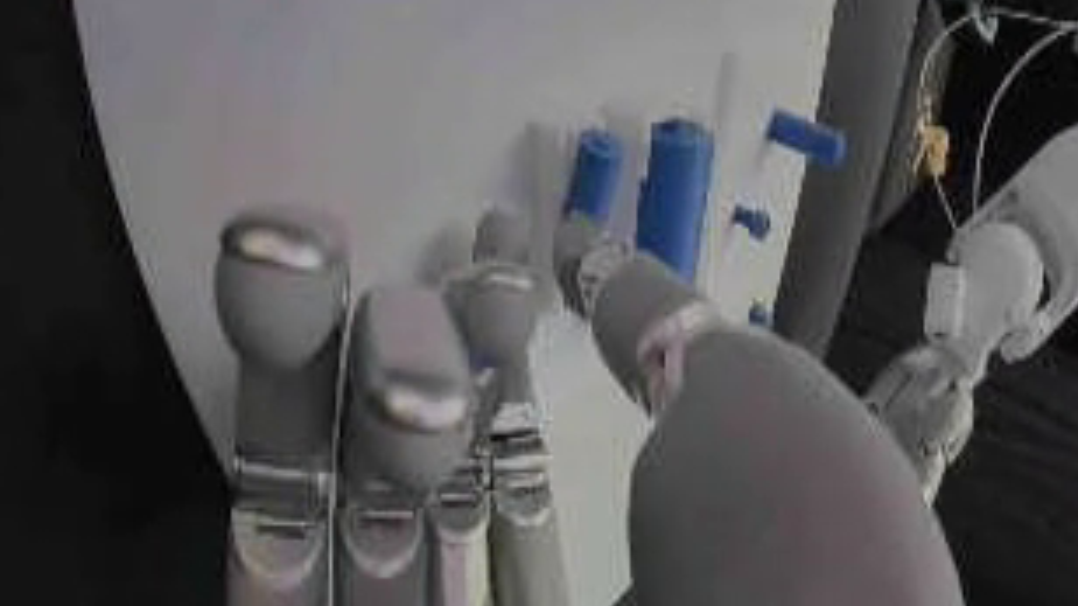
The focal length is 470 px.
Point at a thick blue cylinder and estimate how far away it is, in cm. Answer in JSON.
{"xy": [684, 155], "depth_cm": 15.1}
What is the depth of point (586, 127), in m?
0.152
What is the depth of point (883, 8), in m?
0.356
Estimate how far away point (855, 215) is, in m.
0.533
